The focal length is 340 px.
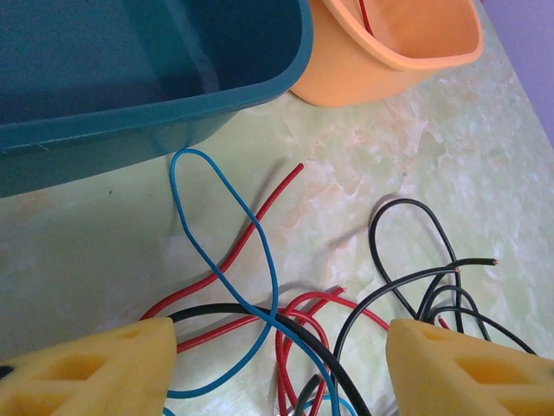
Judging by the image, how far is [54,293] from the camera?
0.391 feet

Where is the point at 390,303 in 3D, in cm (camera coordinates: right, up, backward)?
(6.9, -5.8, -20.5)

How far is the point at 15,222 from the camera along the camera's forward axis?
0.119m

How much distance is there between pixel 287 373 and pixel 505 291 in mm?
228

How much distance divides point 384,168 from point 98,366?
21.3 cm

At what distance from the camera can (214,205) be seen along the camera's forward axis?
0.531 ft

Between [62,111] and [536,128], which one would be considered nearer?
[62,111]

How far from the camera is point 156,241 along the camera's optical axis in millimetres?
143

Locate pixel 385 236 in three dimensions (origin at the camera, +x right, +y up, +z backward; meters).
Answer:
(0.070, -0.018, -0.220)

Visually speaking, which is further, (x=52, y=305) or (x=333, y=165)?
(x=333, y=165)

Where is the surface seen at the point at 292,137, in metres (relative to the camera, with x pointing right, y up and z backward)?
(0.009, 0.042, -0.202)

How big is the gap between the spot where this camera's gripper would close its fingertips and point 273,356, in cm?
7.2

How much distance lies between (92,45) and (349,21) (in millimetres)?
113

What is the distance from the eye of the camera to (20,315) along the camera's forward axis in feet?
0.369

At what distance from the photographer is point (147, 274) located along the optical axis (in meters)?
0.137

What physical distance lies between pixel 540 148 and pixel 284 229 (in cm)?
41.2

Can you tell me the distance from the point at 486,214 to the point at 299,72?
0.845ft

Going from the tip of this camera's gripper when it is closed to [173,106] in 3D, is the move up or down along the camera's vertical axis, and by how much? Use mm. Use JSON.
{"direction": "up", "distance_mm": 56}

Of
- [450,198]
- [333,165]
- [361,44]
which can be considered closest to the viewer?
[361,44]

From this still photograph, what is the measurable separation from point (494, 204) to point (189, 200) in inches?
11.32

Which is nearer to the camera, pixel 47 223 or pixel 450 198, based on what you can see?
pixel 47 223

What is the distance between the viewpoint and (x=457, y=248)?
0.260 meters

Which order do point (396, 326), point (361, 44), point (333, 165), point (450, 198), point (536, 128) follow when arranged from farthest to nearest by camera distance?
1. point (536, 128)
2. point (450, 198)
3. point (333, 165)
4. point (361, 44)
5. point (396, 326)

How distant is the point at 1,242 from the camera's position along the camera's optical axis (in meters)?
0.115

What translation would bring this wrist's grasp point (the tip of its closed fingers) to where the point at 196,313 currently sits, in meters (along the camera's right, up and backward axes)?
(-0.034, -0.013, -0.044)

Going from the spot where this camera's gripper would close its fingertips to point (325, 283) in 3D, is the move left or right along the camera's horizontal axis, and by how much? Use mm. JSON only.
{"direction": "right", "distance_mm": 25}

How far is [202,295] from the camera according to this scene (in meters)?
0.147
